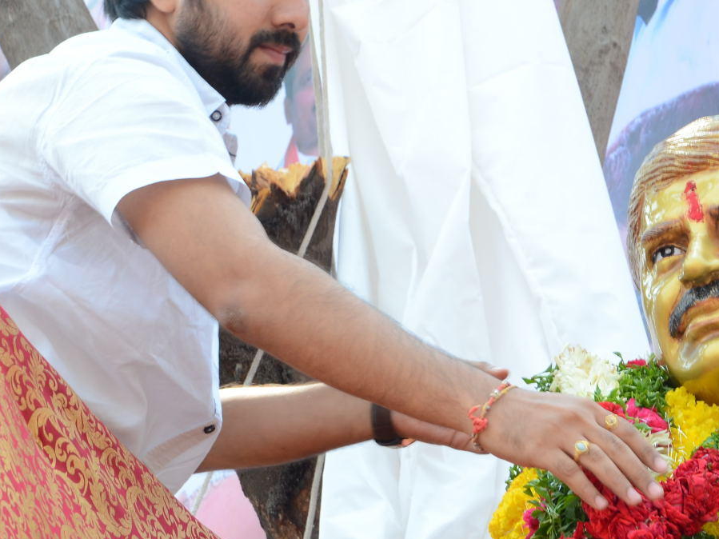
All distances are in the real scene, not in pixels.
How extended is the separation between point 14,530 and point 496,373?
2.22ft

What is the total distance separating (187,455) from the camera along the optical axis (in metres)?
2.19

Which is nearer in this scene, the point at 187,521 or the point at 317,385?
the point at 187,521

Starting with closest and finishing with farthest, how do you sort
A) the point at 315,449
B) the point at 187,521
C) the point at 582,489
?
the point at 582,489 < the point at 187,521 < the point at 315,449

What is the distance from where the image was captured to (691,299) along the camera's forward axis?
2043mm

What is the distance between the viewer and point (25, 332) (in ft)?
6.43

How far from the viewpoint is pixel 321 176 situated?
310 cm

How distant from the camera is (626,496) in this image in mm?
1585

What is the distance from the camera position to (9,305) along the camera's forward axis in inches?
76.2

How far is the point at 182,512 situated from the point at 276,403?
42 centimetres

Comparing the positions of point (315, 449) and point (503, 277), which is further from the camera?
point (503, 277)

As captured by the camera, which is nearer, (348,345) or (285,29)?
(348,345)

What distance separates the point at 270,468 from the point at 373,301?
1.75 feet

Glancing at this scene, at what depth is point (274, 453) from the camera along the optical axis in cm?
234

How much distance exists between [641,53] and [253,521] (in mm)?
2255

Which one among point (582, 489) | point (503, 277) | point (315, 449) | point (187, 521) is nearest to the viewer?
point (582, 489)

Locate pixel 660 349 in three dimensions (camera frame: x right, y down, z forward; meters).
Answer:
(0.51, 0.14, 2.17)

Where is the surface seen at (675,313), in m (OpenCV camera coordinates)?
(0.51, 0.07, 2.07)

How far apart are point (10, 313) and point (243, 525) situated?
278cm

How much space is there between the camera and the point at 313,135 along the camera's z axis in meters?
5.41

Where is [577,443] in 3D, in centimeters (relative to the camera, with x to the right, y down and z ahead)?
(27, 21, 159)

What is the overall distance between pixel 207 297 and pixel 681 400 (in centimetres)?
83

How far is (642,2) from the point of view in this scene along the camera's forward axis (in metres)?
4.94
